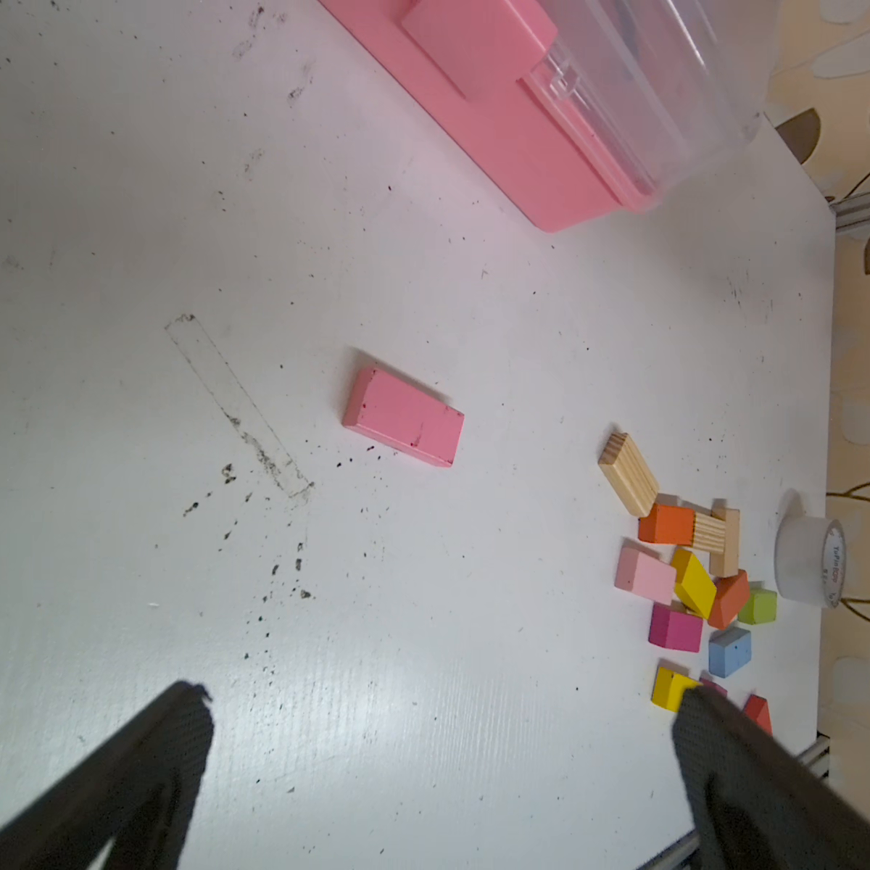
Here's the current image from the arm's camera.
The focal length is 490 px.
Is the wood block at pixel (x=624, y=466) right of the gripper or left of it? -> right
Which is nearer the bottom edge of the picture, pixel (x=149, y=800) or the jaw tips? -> pixel (x=149, y=800)
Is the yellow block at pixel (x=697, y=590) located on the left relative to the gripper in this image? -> no
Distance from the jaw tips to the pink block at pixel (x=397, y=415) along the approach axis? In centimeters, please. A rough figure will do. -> 15 centimeters
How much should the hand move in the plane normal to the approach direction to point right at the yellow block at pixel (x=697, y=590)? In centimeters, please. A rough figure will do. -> right: 22 centimeters, down: 21 centimeters
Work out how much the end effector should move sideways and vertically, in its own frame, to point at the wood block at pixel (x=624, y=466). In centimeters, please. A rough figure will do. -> right: 13 centimeters, down: 9 centimeters
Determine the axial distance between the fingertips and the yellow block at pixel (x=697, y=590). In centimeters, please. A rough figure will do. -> 25 centimeters
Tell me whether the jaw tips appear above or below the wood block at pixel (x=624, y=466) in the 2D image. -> below
